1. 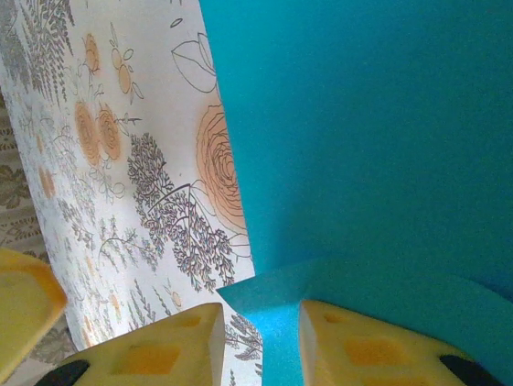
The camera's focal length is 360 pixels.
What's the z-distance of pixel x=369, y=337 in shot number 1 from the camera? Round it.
Roughly 7cm
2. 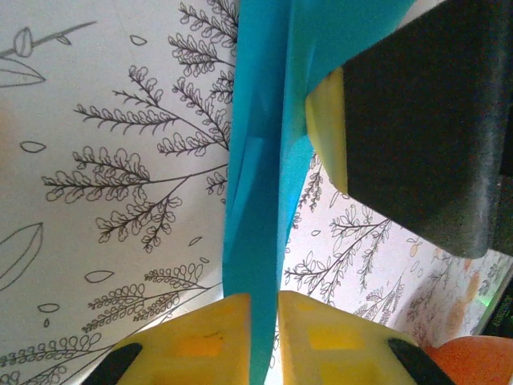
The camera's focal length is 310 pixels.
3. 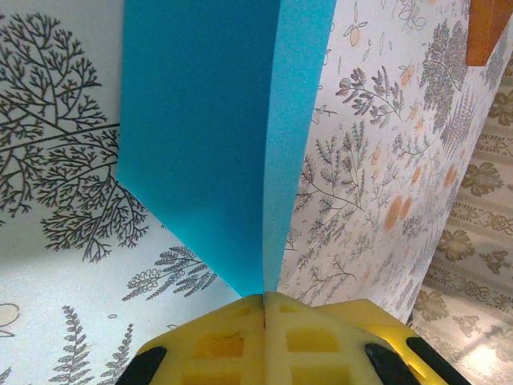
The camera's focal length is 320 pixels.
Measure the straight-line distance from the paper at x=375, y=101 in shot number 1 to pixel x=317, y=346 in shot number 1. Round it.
Roughly 5cm
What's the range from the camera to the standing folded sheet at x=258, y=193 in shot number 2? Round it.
Roughly 11cm
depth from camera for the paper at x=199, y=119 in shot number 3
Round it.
Roughly 8cm
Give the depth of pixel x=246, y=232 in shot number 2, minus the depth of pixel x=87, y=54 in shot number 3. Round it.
3cm
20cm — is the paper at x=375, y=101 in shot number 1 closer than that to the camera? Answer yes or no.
Yes
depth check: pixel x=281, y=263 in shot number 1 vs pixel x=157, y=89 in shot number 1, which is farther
Pixel x=157, y=89 in shot number 1
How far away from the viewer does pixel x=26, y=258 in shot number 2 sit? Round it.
Roughly 7cm
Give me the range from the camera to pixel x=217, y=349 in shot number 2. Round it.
Roughly 6cm
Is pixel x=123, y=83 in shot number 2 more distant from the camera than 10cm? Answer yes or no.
No
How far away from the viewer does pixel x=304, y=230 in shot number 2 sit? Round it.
Roughly 13cm
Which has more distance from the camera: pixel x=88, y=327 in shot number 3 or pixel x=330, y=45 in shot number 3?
Pixel x=330, y=45 in shot number 3
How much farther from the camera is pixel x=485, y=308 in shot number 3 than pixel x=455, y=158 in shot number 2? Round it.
53cm
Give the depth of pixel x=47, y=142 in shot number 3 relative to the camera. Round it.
Roughly 8cm
